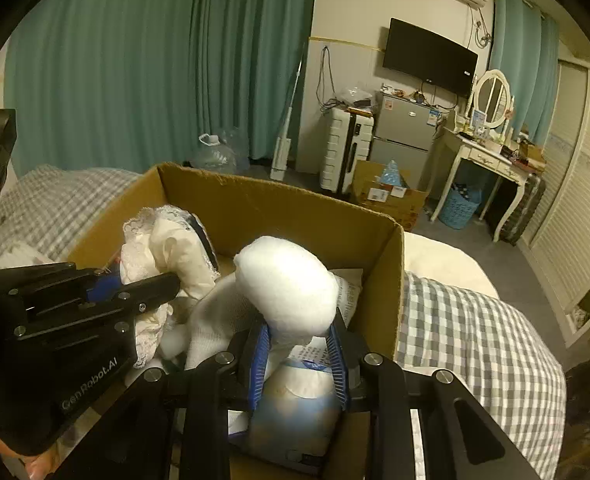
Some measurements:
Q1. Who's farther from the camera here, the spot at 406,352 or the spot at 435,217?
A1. The spot at 435,217.

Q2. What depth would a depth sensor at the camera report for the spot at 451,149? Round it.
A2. 1.32m.

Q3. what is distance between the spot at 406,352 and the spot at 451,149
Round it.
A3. 1.67m.

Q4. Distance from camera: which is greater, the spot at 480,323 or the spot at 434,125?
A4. The spot at 434,125.

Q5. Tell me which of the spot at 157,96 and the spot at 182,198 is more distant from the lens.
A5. The spot at 157,96.

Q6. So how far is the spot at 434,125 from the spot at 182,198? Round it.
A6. 1.60m.

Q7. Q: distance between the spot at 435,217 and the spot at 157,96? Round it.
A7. 2.13m.

